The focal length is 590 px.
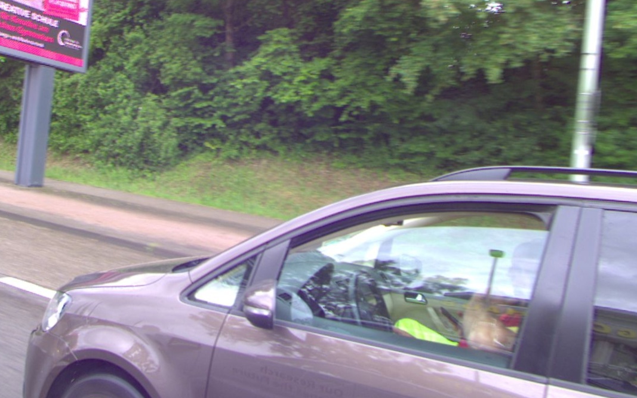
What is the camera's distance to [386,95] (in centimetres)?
1507

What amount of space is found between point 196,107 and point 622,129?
11.2 meters

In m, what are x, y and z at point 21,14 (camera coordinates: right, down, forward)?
(-6.93, -4.15, 12.73)

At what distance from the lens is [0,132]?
2241 cm

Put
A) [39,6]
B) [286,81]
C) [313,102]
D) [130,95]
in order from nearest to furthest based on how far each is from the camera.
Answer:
[39,6] < [286,81] < [313,102] < [130,95]

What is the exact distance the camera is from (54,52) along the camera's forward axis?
13686 mm

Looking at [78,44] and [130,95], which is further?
[130,95]

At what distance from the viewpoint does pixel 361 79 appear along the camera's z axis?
1475cm

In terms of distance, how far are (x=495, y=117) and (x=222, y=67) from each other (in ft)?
27.0

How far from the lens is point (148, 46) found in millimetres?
18404

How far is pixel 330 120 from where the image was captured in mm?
19384

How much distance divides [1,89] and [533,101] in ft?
60.5

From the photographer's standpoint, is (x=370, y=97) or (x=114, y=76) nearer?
(x=370, y=97)

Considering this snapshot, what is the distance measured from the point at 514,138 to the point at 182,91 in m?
9.20

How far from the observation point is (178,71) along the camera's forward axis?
1726 centimetres

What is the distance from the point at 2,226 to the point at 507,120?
14.2 metres

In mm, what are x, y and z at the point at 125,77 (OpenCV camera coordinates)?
(-6280, -3812, 18349)

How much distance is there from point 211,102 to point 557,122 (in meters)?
9.47

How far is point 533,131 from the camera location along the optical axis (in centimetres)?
1526

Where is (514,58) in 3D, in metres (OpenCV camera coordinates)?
(3.80, -2.68, 12.25)

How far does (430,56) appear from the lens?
44.3ft

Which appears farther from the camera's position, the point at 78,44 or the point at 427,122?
the point at 427,122

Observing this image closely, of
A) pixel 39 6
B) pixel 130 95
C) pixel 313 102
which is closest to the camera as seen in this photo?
pixel 39 6
